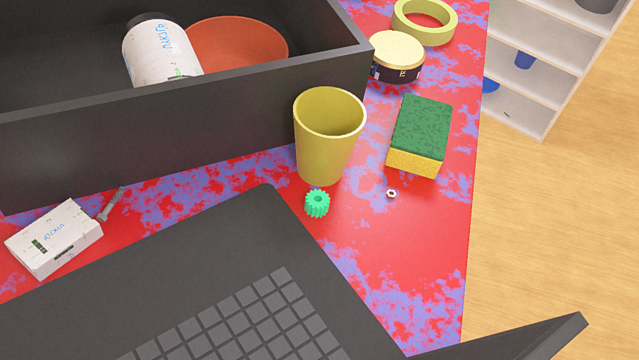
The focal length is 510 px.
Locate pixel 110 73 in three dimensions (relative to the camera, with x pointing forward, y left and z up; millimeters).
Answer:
(650, 267, 136)

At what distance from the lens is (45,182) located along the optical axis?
1.630ft

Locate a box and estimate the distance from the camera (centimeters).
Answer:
(54, 238), 47.5 centimeters

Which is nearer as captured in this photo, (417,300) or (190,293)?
(190,293)

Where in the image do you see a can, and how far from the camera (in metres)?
(396,58), 0.685 metres

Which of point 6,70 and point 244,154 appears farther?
point 6,70

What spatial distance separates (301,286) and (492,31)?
1333mm

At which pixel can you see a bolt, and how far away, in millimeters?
(110, 205), 522 millimeters

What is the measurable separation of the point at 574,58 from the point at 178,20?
4.116 ft

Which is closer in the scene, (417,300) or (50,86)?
(417,300)

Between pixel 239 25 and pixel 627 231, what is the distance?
1342mm

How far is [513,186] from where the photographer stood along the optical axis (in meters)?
1.56

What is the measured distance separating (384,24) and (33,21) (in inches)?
19.42

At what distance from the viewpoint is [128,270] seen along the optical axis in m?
0.47

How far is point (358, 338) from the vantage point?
1.503 feet

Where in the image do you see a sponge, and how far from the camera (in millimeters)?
(420, 136), 593 millimeters

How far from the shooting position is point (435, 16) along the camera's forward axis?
2.689 feet

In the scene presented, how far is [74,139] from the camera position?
0.47 m

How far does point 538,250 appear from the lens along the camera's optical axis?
4.645 ft

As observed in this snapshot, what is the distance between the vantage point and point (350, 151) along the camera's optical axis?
1.767 ft

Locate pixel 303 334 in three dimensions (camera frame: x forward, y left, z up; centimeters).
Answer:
(45.4, 1.4, -13.8)
